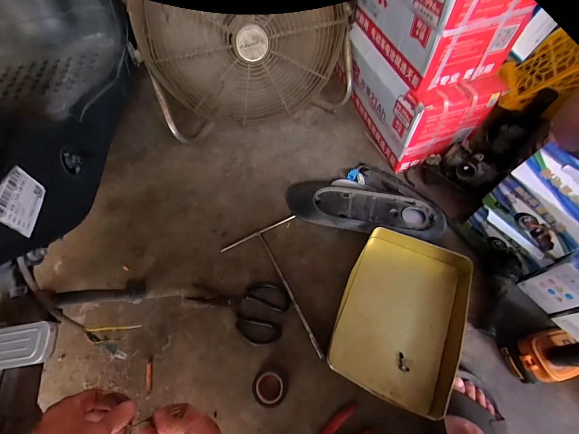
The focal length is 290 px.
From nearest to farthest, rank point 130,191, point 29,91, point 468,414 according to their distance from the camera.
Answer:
point 468,414
point 29,91
point 130,191

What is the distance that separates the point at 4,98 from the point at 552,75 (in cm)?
107.9

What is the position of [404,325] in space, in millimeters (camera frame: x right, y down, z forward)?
(239, 224, 607)

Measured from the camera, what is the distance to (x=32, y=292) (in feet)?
1.213

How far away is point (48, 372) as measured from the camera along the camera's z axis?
1.936ft

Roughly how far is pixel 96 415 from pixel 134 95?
3.166 feet

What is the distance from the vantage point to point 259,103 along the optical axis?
775mm

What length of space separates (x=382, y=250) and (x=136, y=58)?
709 mm

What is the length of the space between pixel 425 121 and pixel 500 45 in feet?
0.632

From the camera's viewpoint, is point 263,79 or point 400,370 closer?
point 400,370

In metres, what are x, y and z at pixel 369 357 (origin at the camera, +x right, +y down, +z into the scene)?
(0.157, 0.276, 0.577)

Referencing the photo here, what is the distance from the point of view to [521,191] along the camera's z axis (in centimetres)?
53.0

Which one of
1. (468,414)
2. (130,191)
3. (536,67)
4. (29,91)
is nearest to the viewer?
(468,414)

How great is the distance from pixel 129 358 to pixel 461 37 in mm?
884

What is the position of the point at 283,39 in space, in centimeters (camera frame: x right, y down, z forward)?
(-1.2, -39.0, 64.2)

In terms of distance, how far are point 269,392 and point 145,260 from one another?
1.324 ft

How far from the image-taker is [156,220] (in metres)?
0.740

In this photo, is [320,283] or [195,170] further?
[195,170]

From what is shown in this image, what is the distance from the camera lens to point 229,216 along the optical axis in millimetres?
732

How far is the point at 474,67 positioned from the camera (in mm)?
618

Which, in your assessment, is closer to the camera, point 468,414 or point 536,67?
point 468,414

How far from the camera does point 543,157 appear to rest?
521 mm

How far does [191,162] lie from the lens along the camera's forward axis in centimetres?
83.3
